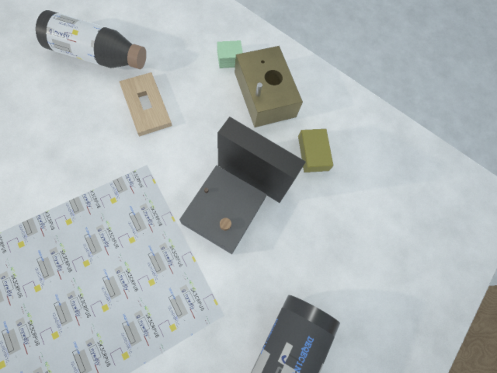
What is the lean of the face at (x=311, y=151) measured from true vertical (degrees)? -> Roughly 90 deg
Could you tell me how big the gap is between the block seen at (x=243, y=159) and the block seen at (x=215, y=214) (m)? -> Roughly 0.007 metres
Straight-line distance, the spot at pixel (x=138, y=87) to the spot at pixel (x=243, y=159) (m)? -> Roughly 0.196 metres
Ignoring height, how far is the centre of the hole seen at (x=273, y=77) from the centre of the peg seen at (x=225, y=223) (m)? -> Roughly 0.207 metres
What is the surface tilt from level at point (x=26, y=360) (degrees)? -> Roughly 0 deg
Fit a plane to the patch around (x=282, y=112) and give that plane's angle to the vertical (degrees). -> Roughly 0 deg
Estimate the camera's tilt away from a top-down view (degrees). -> Roughly 19 deg
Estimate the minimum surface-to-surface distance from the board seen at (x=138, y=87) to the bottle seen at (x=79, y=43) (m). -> Roughly 0.007 metres
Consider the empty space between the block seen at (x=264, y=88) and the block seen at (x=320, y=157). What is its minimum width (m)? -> Roughly 0.029 metres
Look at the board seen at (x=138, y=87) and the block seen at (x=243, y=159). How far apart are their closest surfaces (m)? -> Roughly 0.083 metres
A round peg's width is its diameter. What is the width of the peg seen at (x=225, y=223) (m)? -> Roughly 0.013 metres
